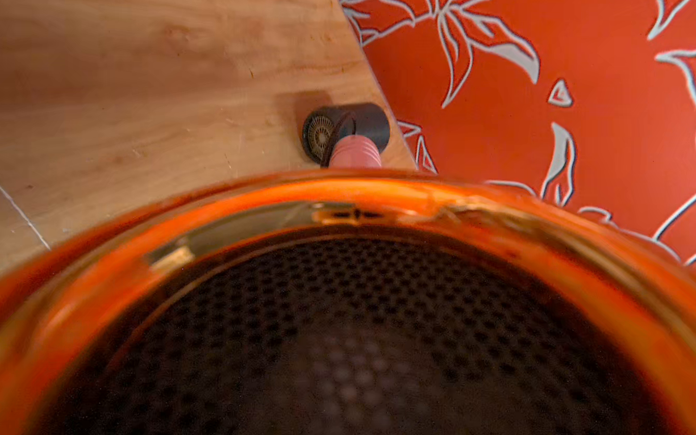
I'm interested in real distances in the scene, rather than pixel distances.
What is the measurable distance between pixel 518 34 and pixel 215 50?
0.487 metres

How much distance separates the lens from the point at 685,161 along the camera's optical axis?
0.526m

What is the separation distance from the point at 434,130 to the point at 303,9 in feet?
1.071

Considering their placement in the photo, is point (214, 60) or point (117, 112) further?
point (214, 60)

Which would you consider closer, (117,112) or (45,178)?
(45,178)

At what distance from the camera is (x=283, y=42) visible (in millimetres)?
504

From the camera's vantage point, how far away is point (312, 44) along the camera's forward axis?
55.5cm

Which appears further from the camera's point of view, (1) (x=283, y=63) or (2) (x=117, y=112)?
(1) (x=283, y=63)

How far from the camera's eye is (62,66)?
0.957 feet

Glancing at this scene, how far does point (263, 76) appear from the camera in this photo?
0.456 metres

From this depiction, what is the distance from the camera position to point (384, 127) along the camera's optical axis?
0.490 m

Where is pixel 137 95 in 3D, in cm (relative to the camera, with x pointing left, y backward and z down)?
(19.5, -32.9, -10.6)

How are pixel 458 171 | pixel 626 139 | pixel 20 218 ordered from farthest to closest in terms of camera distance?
pixel 458 171, pixel 626 139, pixel 20 218

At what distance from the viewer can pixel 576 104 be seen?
0.578 meters

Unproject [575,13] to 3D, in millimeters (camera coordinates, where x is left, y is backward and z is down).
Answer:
(-352, -540, -295)

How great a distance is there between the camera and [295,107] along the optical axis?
481 mm

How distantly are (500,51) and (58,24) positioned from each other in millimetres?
609

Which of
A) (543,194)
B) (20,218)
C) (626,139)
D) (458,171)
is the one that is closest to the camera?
(20,218)

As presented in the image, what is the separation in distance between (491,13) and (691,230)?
1.517 feet

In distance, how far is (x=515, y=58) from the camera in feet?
1.976

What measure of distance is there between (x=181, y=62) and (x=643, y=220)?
0.719 metres

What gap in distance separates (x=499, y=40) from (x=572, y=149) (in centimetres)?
21.7

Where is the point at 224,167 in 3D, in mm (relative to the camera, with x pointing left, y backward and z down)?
(129, -372, -49)
